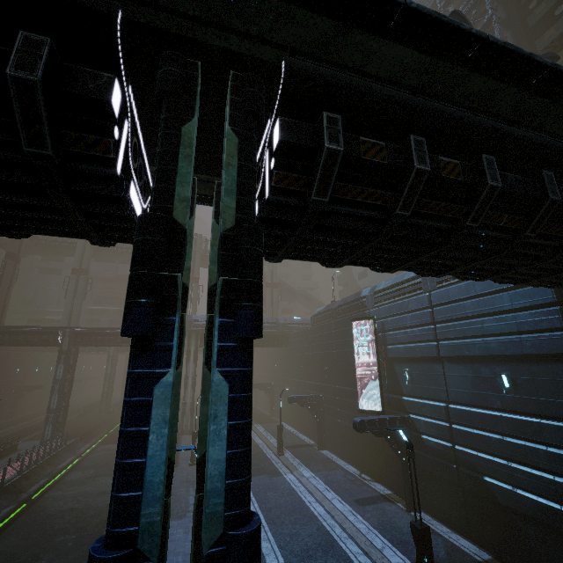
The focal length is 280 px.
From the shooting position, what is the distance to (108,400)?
161 feet

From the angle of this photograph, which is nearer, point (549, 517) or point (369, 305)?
point (549, 517)

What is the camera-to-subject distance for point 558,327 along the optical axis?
10422 mm

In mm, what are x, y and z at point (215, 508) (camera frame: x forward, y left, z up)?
(2523, 587, -2031)

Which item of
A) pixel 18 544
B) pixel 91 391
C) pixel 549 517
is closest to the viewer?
pixel 549 517

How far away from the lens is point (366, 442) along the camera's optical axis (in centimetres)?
2095

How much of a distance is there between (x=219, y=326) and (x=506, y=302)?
13934mm

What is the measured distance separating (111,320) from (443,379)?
190 feet

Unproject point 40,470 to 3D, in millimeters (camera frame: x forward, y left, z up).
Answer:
(23688, 20319, -15878)

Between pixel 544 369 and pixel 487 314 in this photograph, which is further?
pixel 487 314

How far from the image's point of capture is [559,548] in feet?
33.1

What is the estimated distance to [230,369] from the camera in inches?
113

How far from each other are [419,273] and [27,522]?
26.1m

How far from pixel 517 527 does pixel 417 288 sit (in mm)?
11452

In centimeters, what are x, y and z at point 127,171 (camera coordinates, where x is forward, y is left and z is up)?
(388, 211, 152)

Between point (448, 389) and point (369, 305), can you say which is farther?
point (369, 305)

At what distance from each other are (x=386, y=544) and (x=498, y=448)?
6.74 metres

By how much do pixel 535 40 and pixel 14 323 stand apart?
92.3 m

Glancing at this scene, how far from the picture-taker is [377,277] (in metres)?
44.2

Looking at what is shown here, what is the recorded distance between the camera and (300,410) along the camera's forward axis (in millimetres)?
33625

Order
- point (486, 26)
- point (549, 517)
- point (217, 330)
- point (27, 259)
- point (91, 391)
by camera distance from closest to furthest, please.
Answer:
point (217, 330) < point (549, 517) < point (486, 26) < point (27, 259) < point (91, 391)

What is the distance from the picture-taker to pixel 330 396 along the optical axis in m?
26.8

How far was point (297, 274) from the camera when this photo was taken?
7038cm
